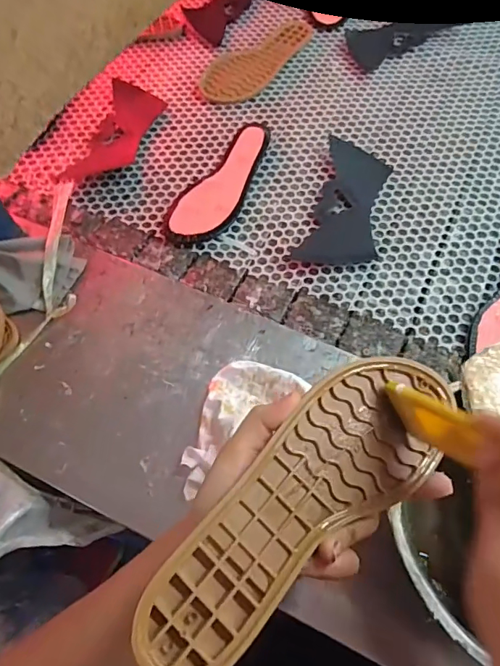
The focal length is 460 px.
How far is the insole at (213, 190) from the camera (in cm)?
60.5
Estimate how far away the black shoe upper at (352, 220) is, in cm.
59.2
